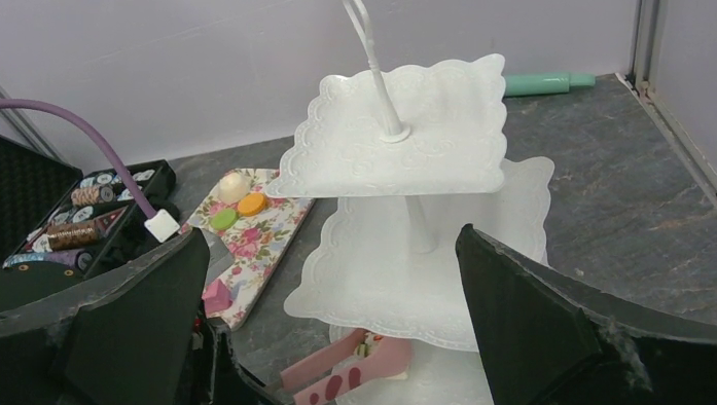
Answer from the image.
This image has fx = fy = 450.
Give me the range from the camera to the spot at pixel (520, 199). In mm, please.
The distance from the camera to the spot at pixel (520, 199) is 385 millimetres.
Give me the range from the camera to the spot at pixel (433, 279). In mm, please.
The distance from the camera to the spot at pixel (433, 279) is 367 millimetres.
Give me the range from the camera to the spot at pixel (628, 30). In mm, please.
The distance from the camera to the spot at pixel (628, 30) is 688 millimetres.
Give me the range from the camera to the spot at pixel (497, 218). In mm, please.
The distance from the camera to the spot at pixel (497, 218) is 383 millimetres.
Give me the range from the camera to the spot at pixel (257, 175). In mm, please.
The distance from the camera to the spot at pixel (257, 175) is 772 millimetres.
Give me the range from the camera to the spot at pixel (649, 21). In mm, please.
The distance from the camera to the spot at pixel (649, 21) is 659 millimetres.
